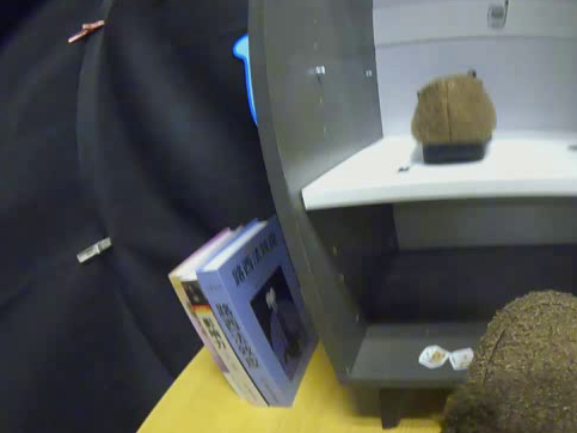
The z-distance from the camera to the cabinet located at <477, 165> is 0.294 meters.
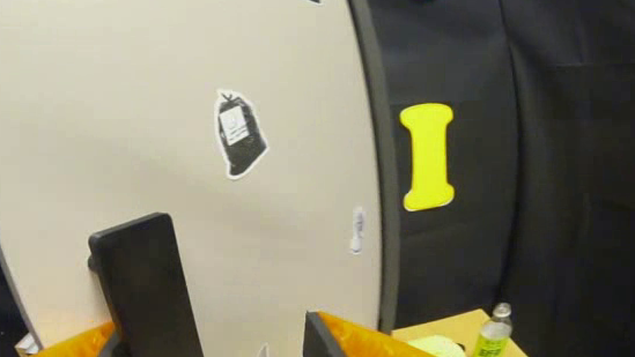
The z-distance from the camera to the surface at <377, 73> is 0.397 meters.
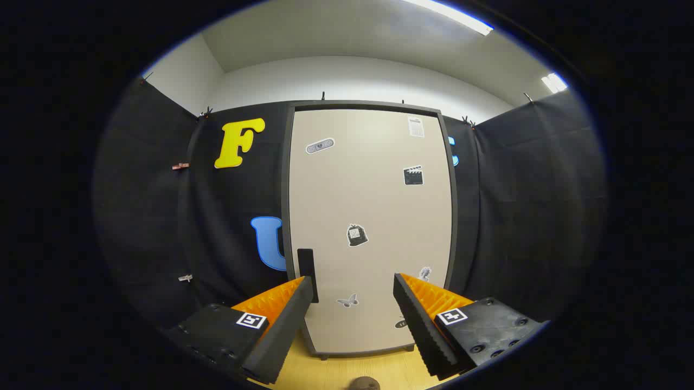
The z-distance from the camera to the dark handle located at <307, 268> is 0.338 meters.
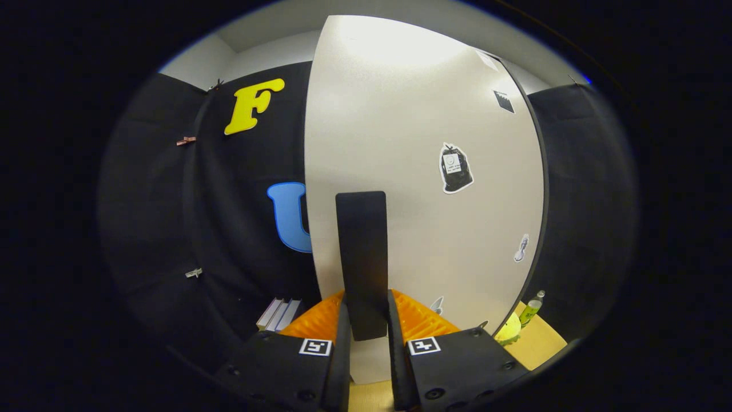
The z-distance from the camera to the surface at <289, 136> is 0.616 meters.
